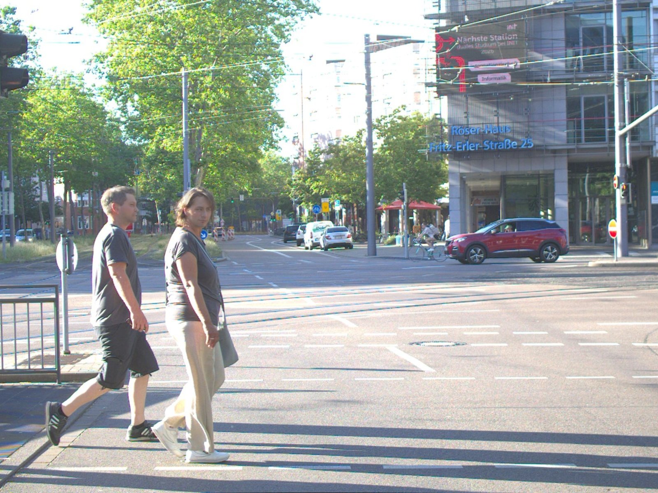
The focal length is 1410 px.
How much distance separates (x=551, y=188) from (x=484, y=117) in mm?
6343

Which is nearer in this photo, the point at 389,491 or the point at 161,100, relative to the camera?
the point at 389,491

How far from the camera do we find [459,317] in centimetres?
2299

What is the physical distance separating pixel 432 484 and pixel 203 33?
6659cm

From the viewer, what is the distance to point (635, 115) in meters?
62.1

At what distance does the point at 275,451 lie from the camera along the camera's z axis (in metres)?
9.67

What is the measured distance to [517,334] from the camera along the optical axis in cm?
1968

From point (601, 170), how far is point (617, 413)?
61.2m

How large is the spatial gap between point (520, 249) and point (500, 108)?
19055mm

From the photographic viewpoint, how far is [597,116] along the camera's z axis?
66543 mm

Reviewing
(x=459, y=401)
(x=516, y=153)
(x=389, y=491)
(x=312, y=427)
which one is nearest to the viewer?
(x=389, y=491)

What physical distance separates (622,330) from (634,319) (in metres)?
2.22

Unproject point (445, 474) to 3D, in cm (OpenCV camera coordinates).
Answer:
(72, 140, 871)

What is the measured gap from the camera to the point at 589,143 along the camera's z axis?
65.3 meters

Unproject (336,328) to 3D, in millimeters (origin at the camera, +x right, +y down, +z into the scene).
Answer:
(109, 1219, 21123)

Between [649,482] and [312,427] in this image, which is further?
[312,427]

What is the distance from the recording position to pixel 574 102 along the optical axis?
6648cm

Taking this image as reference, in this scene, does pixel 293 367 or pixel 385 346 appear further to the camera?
pixel 385 346

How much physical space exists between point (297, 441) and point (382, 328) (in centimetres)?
1103

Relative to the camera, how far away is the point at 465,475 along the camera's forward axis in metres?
8.70

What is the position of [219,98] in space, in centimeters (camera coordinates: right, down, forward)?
(-537, -719, 6881)

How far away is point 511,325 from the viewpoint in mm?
21317

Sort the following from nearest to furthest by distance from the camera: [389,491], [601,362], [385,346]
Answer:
[389,491] < [601,362] < [385,346]
